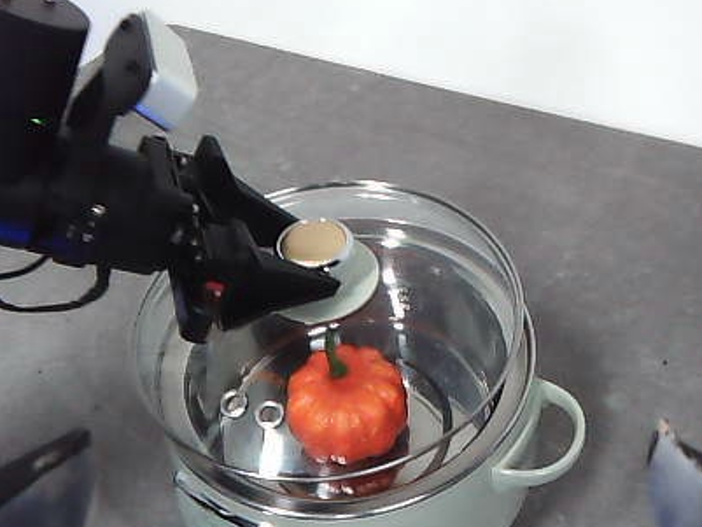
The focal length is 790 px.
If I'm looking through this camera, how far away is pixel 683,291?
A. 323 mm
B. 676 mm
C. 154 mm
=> B
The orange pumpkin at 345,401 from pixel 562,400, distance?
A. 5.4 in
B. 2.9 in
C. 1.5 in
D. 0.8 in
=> A
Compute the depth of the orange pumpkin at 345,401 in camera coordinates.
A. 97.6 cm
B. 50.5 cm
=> B
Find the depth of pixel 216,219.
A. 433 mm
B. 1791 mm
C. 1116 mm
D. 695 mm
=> A
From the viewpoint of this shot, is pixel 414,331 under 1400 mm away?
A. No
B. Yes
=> B
